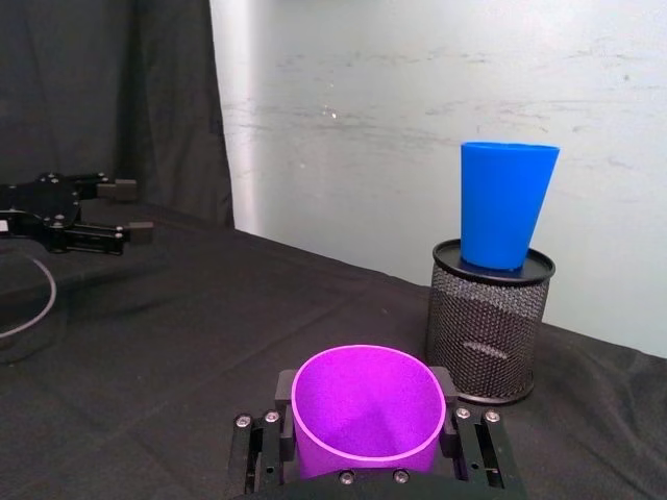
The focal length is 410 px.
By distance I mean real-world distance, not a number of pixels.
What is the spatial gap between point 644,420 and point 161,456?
0.314m

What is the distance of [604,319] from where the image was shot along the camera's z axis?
64.0 cm

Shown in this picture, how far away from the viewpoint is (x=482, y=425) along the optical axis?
0.137 m

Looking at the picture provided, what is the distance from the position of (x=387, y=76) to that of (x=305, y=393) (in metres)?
0.718

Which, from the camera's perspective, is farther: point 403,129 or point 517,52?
point 403,129

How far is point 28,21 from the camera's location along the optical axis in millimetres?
661

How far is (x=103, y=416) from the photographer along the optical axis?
265mm

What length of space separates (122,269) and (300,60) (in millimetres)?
590

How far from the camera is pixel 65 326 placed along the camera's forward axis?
1.219 ft

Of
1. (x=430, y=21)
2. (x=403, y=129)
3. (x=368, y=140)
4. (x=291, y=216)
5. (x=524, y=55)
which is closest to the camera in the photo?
(x=524, y=55)

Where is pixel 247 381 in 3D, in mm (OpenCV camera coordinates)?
(-64, 98, 306)

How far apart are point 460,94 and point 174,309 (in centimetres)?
56.5

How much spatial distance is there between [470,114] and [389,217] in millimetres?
247

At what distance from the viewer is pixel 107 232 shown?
1.077 feet

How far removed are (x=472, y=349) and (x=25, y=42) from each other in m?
0.818

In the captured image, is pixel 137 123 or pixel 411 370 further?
pixel 137 123

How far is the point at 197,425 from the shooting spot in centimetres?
26.1

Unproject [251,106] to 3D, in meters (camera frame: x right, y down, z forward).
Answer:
(-0.195, -0.347, 0.986)

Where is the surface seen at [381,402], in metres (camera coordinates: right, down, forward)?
(0.020, 0.062, 0.166)

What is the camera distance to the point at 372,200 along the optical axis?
0.845 metres

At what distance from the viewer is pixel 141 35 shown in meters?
0.793

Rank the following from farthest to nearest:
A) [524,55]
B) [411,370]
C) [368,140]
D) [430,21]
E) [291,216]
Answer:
[291,216]
[368,140]
[430,21]
[524,55]
[411,370]

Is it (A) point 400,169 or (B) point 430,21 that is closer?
(B) point 430,21
